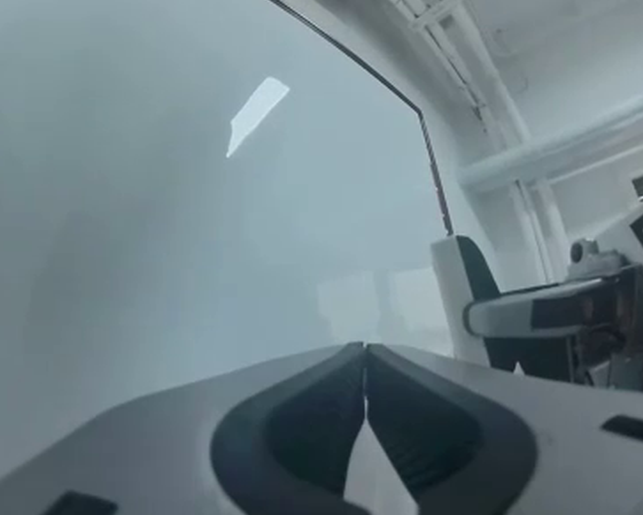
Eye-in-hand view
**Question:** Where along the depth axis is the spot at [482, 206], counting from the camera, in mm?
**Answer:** 1964

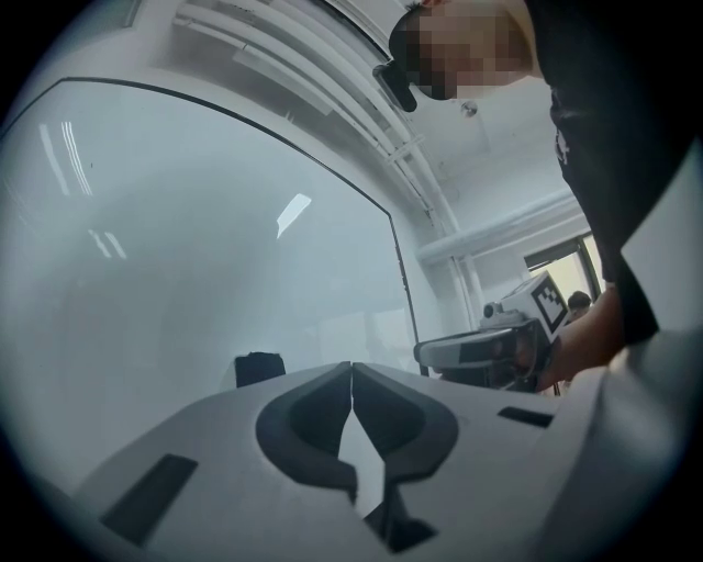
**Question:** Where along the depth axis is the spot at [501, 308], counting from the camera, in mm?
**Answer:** 182

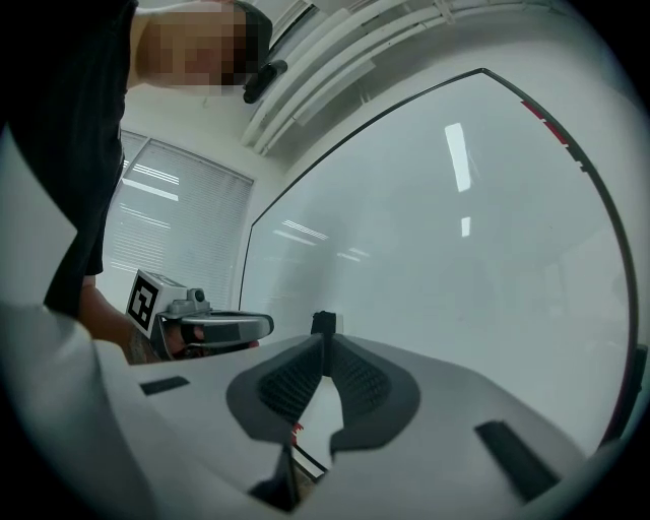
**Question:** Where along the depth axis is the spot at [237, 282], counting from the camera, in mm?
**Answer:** 1102

